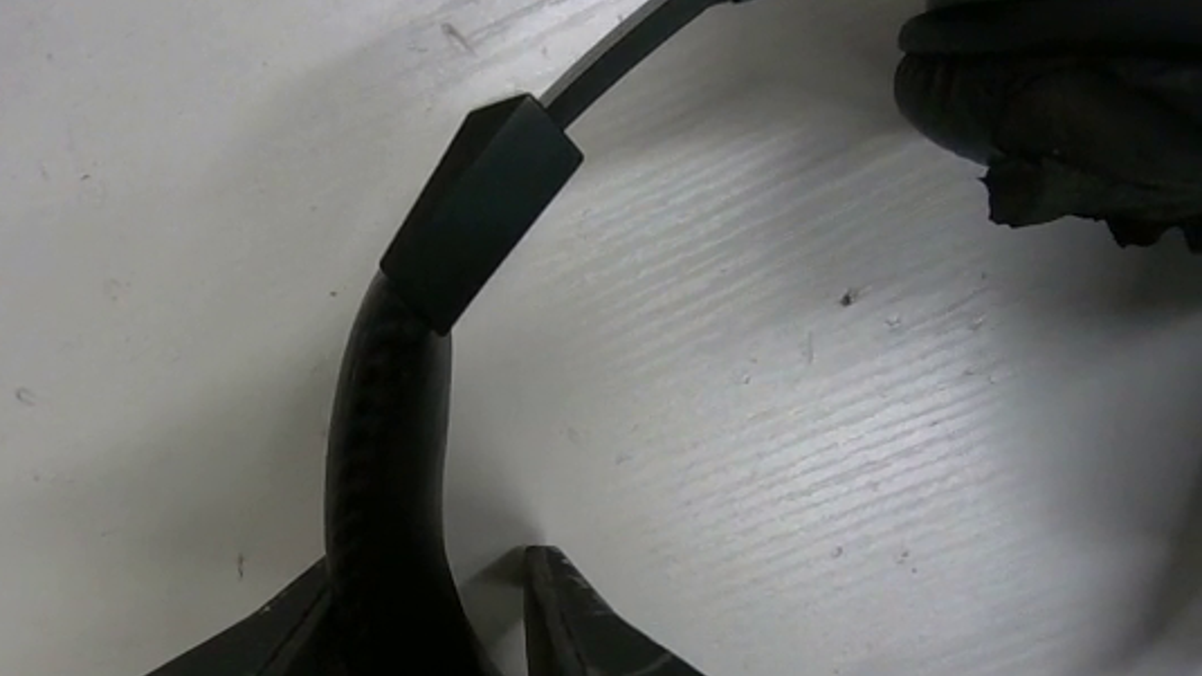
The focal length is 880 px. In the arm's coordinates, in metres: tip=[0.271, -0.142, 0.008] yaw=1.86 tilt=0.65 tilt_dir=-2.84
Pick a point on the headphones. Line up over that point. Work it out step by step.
Headphones: pixel (989, 64)
Spot straight below the gripper: (458, 564)
Gap right in the picture ≈ 0.061 m
Gap up in the picture ≈ 0.071 m
Picture right, in the arm's axes = (cos(yaw), sin(yaw)) = (cos(1.86), sin(1.86)) = (-0.285, 0.958)
Picture up, in the arm's axes = (-sin(yaw), cos(yaw)) = (-0.958, -0.285)
Move = gap right × picture right + gap up × picture up = 0.061 × (-0.285, 0.958) + 0.071 × (-0.958, -0.285) = (-0.085, 0.038) m
Target = tip + move = (0.271, -0.142) + (-0.085, 0.038) = (0.186, -0.104) m
Length of the move = √((-0.085)² + 0.038²) = 0.093 m
Lined up before the move (within 0.02 m)? 0.093 ≥ 0.02, so no
